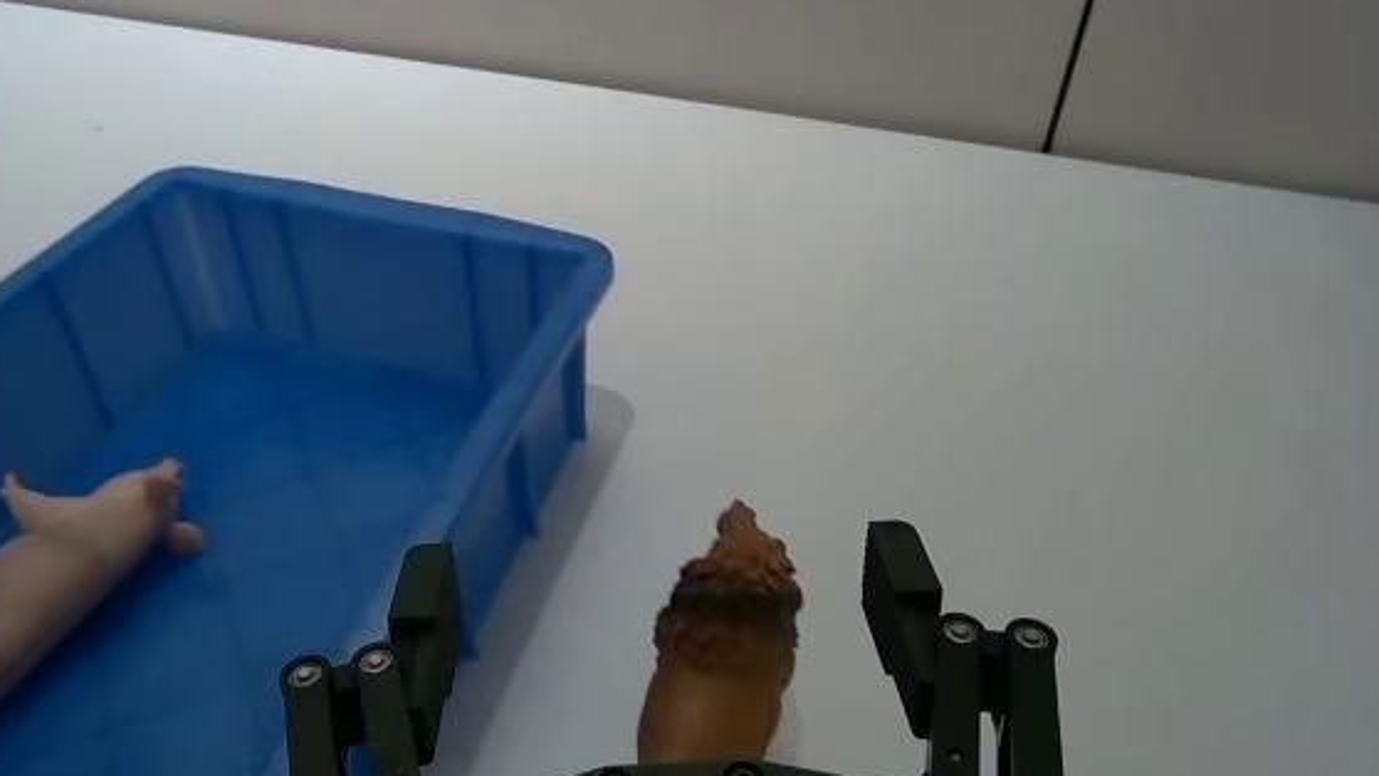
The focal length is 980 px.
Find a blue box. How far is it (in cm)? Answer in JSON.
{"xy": [379, 211], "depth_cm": 33.9}
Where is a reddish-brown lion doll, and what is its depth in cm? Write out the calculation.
Location: (717, 646)
Edges: (654, 625), (796, 648)
Apparent span = √((796 − 654)² + (648 − 625)²) = 144 px
Real span ≈ 3.3 cm
Depth = focal length × real span ÷ apparent span = 980 × 3.3 ÷ 144 = 22.5 cm
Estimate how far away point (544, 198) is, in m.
0.479
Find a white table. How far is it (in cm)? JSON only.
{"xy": [1009, 315], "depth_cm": 41.4}
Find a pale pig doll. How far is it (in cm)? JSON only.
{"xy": [21, 572], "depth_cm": 25.5}
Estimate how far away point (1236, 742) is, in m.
0.266
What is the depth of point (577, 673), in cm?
27.9
